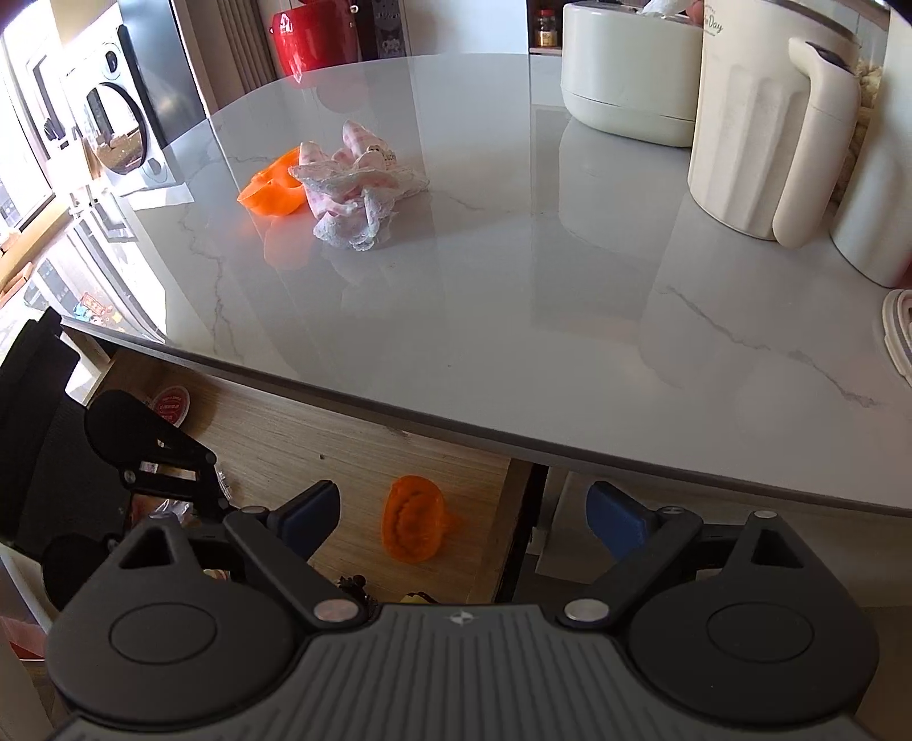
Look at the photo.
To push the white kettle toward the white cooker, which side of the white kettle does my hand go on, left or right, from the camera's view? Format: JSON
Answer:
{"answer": "right"}
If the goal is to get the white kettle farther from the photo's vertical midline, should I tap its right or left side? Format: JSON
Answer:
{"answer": "left"}
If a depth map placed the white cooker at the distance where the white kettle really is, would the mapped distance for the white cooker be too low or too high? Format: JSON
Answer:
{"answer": "too low"}
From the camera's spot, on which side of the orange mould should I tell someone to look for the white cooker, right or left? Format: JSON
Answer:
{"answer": "right"}
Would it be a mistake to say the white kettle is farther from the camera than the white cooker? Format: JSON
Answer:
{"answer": "yes"}
